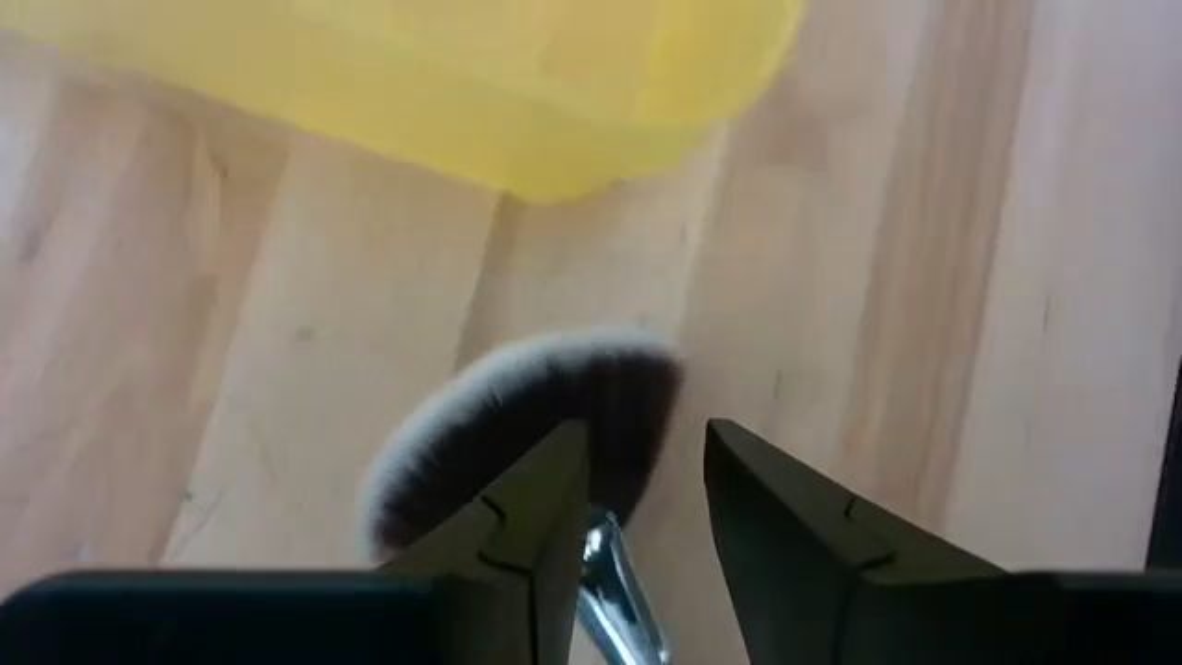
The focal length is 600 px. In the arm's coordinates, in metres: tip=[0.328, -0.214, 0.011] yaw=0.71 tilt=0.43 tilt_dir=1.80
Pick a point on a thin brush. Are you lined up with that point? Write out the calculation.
Thin brush: pixel (593, 375)
Where the gripper would land: (625, 430)
Offset right in the picture ≈ -0.007 m
Offset up in the picture ≈ 0.012 m
Picture right, in the arm's axes = (cos(yaw), sin(yaw)) = (cos(0.71), sin(0.71)) = (0.758, 0.652)
Picture up, in the arm's axes = (-sin(yaw), cos(yaw)) = (-0.652, 0.758)
Move = offset right * picture right + offset up * picture up = -0.007 * (0.758, 0.652) + 0.012 * (-0.652, 0.758) = (-0.013, 0.005) m
Target = tip + move = (0.328, -0.214) + (-0.013, 0.005) = (0.315, -0.209) m
Length of the move = sqrt((-0.013)^2 + 0.005^2) = 0.014 m
Lined up (within 0.02 m)? 0.014 < 0.02, so yes
